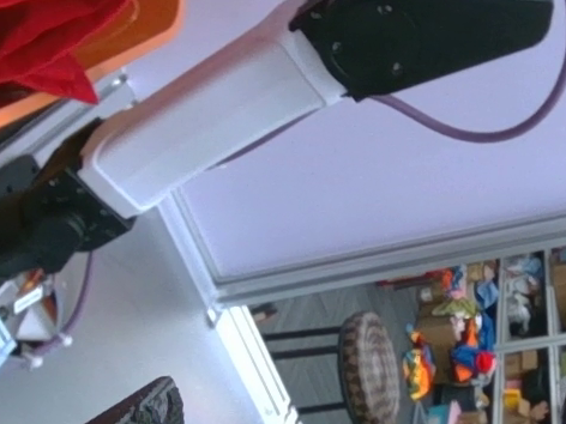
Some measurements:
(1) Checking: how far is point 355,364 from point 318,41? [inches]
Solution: My estimate is 59.9in.
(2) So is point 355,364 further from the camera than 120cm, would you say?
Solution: yes
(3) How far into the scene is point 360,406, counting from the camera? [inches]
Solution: That's 74.1in.
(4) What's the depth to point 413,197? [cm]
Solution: About 85.8cm.
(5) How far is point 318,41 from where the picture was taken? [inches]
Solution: Close to 17.1in.
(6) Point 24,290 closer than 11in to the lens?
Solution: no
